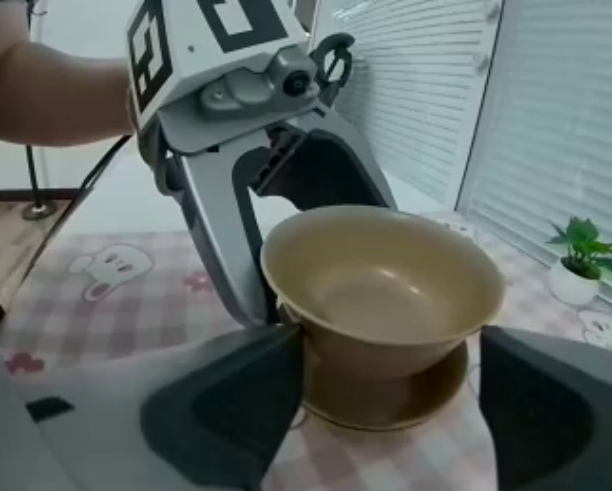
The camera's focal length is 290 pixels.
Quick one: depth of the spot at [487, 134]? 40.7cm
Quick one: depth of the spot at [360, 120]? 86.0cm
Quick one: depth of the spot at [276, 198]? 49.2cm
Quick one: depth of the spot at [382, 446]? 16.3cm
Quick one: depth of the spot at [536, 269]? 31.8cm
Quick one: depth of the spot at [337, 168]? 20.1cm
